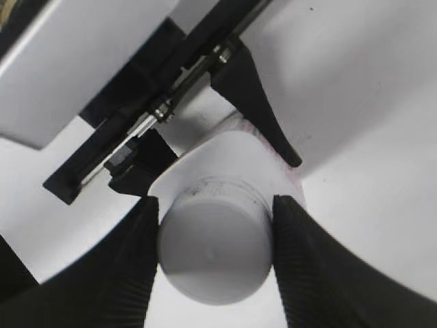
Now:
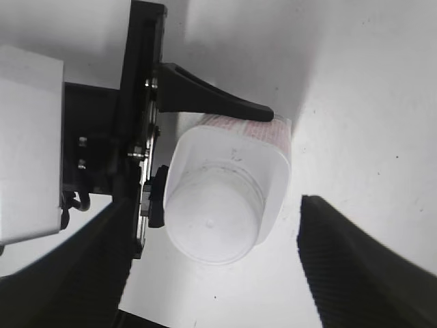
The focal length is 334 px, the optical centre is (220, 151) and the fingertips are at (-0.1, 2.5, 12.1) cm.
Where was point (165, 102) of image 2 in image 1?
[223, 83]
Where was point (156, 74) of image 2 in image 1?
[231, 49]
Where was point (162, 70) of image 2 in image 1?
[240, 50]
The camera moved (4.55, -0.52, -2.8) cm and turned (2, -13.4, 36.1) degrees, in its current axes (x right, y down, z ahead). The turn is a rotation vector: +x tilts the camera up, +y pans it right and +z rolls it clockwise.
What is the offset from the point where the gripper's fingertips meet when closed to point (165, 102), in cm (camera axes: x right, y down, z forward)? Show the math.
Match in image 1: (223, 83)
Lens distortion: small
With the camera's turn undone = (223, 83) rotated by (-2, 13.4, -36.1) degrees = (259, 81)
Shift in x = 259 - 165 = 94 px
Pixels from centre = 259 - 220 = 39 px
Depth = (focal length * move right - pixels from centre * move ahead) / shift = (334 * 4.55 - 39 * (-2.8)) / 94 = (1519.7 - (-109.2)) / 94 = 1628.9 / 94 = 17.3 cm
Right of the camera = (x - centre x) * depth / focal length = (165 - 220) * 17.3 / 334 = -2.8 cm
Down from the camera = (y - centre y) * depth / focal length = (102 - 151) * 17.3 / 334 = -2.5 cm
From the fingertips = (right, down, depth) - fingertips = (-2.8, -2.5, 17.3) - (-0.1, 2.5, 12.1) = (-2.7, -5.0, 5.2) cm
Between the fingers? no
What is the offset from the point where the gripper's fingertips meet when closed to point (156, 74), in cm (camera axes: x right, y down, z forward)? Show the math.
Match in image 1: (231, 49)
Lens distortion: small
With the camera's turn undone = (231, 49) rotated by (-2, 13.4, -36.1) degrees = (245, 49)
Shift in x = 245 - 156 = 89 px
Pixels from centre = 245 - 220 = 25 px
Depth = (focal length * move right - pixels from centre * move ahead) / shift = (334 * 4.55 - 25 * (-2.8)) / 89 = (1519.7 - (-70)) / 89 = 1589.7 / 89 = 17.9 cm
Right of the camera = (x - centre x) * depth / focal length = (156 - 220) * 17.9 / 334 = -3.4 cm
Down from the camera = (y - centre y) * depth / focal length = (74 - 151) * 17.9 / 334 = -4.1 cm
From the fingertips = (right, down, depth) - fingertips = (-3.4, -4.1, 17.9) - (-0.1, 2.5, 12.1) = (-3.3, -6.6, 5.8) cm
Between the fingers? no
